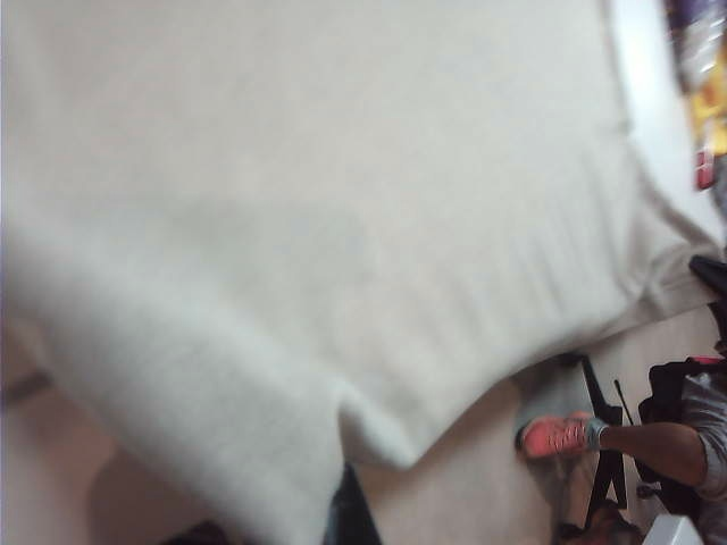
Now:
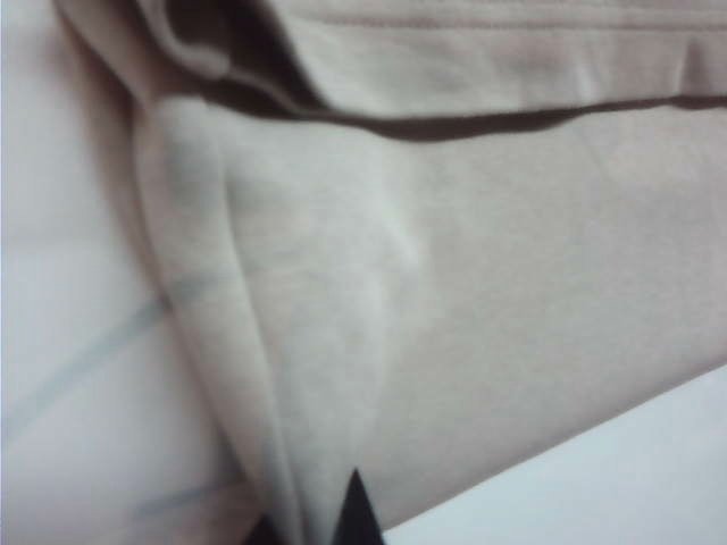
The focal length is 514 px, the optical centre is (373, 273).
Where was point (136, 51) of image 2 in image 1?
out of view
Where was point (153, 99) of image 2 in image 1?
out of view
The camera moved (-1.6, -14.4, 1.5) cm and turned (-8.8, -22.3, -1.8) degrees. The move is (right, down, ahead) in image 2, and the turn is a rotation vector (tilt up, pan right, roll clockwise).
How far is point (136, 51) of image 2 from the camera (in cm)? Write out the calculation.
In image 1: out of view, so can't triangulate
Depth by eye ≈ 10.2 cm
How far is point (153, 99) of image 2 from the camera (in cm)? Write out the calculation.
In image 1: out of view, so can't triangulate
Depth by eye ≈ 10.3 cm
